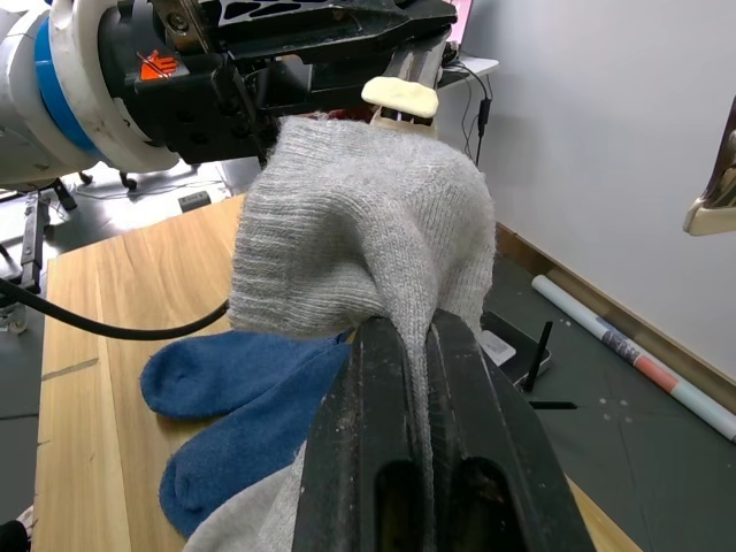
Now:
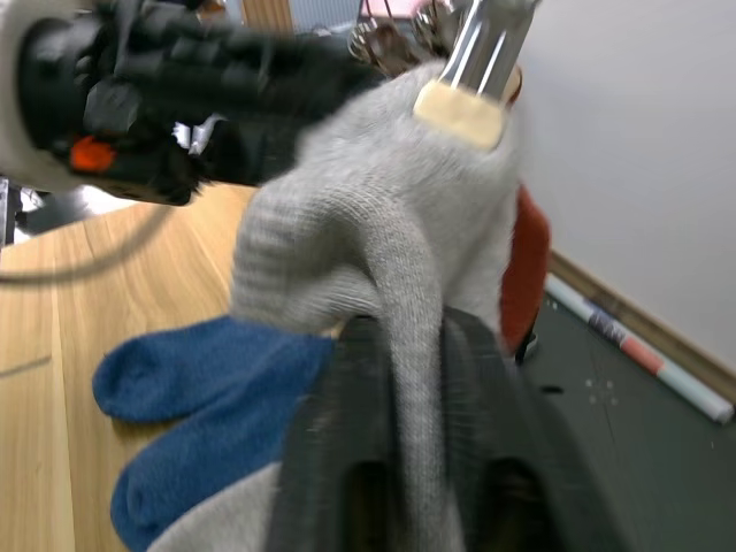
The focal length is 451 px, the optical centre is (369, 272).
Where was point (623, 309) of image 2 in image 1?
[638, 328]
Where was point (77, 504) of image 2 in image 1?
[128, 490]
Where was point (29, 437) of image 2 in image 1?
[82, 430]
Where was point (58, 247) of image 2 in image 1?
[100, 258]
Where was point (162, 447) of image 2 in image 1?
[205, 440]
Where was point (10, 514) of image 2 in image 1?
[70, 497]
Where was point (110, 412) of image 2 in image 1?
[157, 408]
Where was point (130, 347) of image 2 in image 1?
[172, 351]
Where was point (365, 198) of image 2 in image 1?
moved
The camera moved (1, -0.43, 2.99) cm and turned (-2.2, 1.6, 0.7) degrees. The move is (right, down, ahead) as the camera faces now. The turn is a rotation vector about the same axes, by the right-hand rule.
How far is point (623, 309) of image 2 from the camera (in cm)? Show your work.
Same point in image 1: (638, 328)
Lens distortion: small
With the camera's turn undone = (638, 328) rotated by (2.2, -1.6, -0.7) degrees = (621, 307)
Disparity in x = 621 − 623 = -2 px, too small to triangulate
Depth by eye ≈ 105.6 cm
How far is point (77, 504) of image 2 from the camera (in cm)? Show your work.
Same point in image 1: (128, 490)
Lens distortion: small
With the camera's turn undone = (128, 490) rotated by (2.2, -1.6, -0.7) degrees = (119, 475)
Disparity in x = 119 − 77 = 42 px
Pixels from centre = 119 − 369 = -250 px
Depth = (focal length × move right − pixels from centre × move ahead) ÷ disparity = (451 × 1 − (-250) × 2.99) ÷ 42 = (451 − (-747.5)) ÷ 42 = 1198.5 ÷ 42 = 28.5 cm
